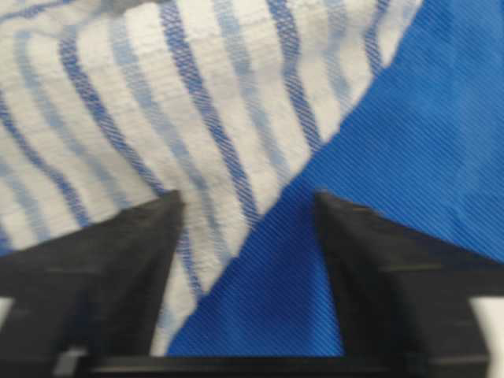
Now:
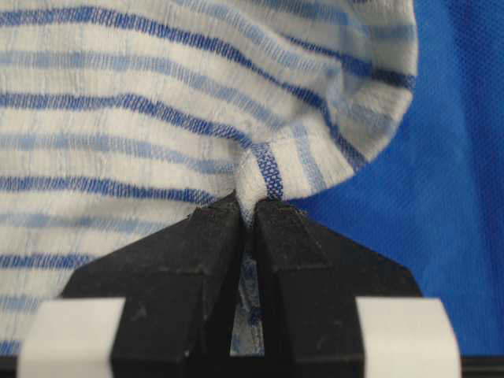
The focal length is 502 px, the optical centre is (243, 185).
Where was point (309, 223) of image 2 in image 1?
on the gripper
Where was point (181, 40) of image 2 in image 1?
out of view
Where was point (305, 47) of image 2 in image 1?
out of view
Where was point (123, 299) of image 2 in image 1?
on the gripper
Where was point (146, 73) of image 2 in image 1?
out of view
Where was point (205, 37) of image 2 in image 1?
out of view
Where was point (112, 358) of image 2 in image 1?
on the gripper
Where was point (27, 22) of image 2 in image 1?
out of view
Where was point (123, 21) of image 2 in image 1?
out of view
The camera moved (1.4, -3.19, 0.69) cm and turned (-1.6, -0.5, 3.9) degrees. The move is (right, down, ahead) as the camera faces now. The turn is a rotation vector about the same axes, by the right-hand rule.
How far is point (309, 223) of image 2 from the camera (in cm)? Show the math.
In image 1: it moves with the camera, so can't triangulate
Depth by eye ≈ 12.1 cm
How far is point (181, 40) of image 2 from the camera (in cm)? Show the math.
In image 1: out of view, so can't triangulate
Depth by eye ≈ 15.6 cm
